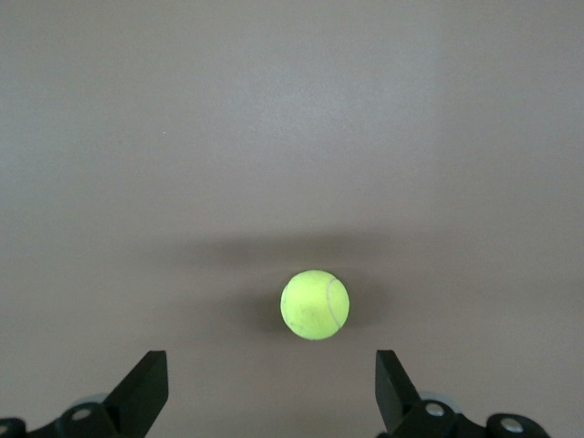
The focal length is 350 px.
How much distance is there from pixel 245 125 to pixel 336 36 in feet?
0.386

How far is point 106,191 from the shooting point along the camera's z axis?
1.150 feet

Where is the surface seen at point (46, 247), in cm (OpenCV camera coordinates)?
(-25.5, 2.5, 36.0)

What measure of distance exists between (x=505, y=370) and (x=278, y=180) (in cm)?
31.6

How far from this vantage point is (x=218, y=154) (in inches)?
13.55

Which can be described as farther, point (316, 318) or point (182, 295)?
point (182, 295)

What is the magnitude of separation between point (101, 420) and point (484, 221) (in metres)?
0.358

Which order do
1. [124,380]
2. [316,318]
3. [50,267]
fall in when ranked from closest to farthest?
[124,380] < [316,318] < [50,267]

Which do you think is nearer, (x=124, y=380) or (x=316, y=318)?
(x=124, y=380)

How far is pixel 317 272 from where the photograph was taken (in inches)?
13.56

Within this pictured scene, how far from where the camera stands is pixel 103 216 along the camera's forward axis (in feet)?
1.164

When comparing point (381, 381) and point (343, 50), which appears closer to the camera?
point (381, 381)

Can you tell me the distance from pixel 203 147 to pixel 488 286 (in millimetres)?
322

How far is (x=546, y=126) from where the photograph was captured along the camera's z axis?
0.337 metres

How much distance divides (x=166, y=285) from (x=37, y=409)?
0.207 metres

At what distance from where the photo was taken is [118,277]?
1.194 ft

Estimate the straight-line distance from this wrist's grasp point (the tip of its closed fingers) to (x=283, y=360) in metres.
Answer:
0.230

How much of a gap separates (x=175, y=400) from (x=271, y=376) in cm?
10.9

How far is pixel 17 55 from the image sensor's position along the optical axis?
0.331 m

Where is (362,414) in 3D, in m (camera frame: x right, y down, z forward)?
(0.074, 0.210, 0.385)

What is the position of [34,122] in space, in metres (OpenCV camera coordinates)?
(-0.253, -0.098, 0.341)

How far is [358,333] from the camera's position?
0.372 meters

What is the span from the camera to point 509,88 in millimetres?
332

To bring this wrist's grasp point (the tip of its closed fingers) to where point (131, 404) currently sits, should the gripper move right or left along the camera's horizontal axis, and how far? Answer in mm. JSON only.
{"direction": "left", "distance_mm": 44}

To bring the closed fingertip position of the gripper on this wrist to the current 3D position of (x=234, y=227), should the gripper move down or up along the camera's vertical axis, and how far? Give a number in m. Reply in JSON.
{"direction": "up", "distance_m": 0.058}

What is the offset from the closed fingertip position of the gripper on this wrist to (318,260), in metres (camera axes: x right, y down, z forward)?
(0.034, -0.024, 0.196)

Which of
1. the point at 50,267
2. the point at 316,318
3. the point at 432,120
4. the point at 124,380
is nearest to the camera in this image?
the point at 124,380
